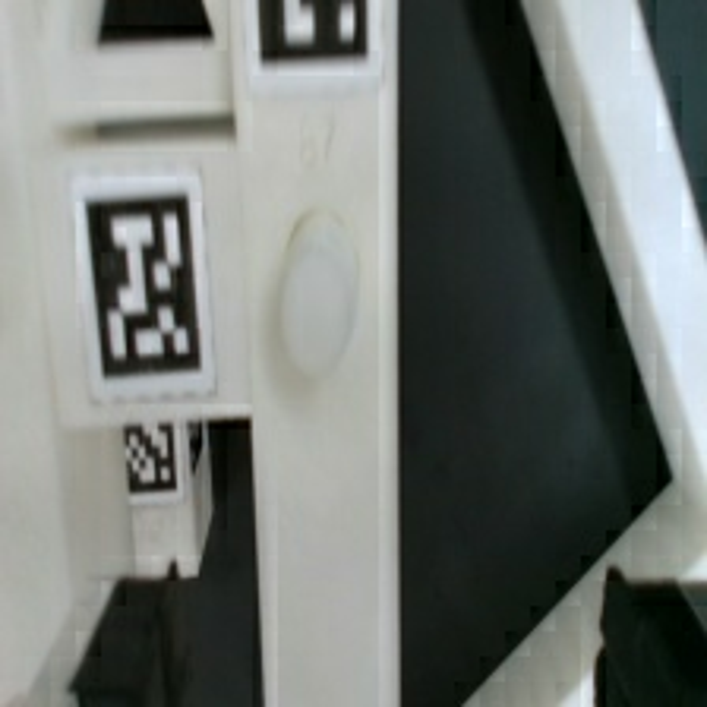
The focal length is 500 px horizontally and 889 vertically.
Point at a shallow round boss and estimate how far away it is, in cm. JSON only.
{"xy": [317, 291], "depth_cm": 8.3}
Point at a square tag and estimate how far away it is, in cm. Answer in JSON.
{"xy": [140, 279], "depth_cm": 9.8}
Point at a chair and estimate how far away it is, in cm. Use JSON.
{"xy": [301, 506], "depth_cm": 10.7}
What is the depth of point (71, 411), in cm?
10.2
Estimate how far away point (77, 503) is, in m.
0.11
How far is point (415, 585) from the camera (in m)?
0.22
